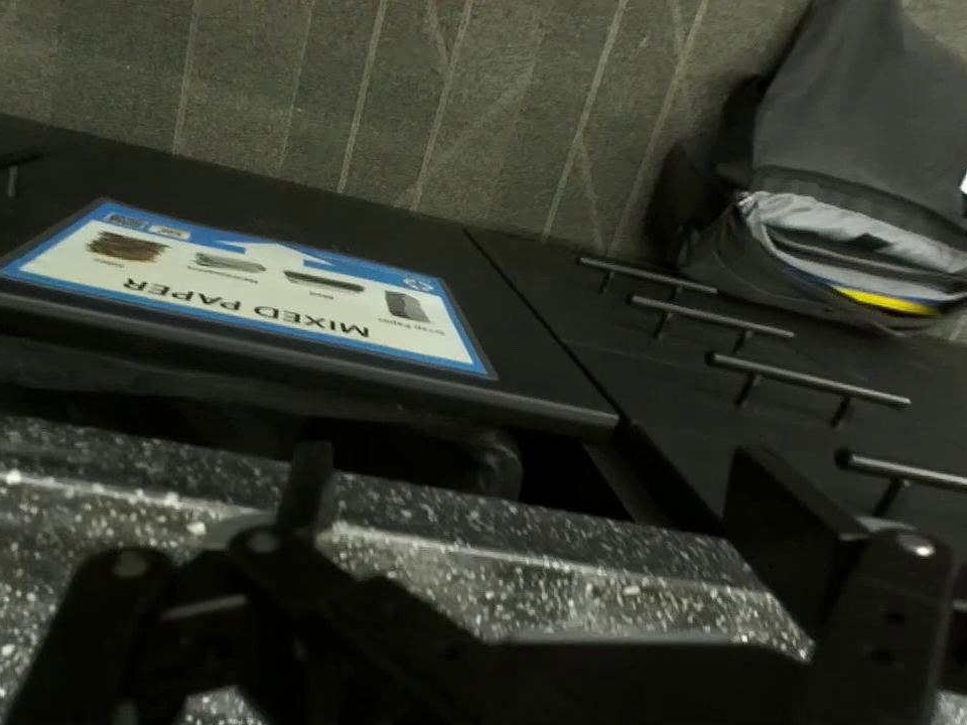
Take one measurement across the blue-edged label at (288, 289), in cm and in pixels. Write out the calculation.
True size ≈ 28.4 cm
Edges: (45, 236), (467, 329)
Apparent size = sqrt((467 - 45)^2 + (329 - 236)^2) = 432 px
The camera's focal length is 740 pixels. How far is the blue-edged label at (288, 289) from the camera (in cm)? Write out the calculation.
Depth = focal length * true size / apparent size = 740 * 28.4 / 432 = 48.6 cm
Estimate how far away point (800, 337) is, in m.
0.792
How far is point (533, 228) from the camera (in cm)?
108.9
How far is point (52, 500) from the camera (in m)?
0.221
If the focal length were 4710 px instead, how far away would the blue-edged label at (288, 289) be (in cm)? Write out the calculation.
Depth = focal length * true size / apparent size = 4710 * 28.4 / 432 = 309.6 cm
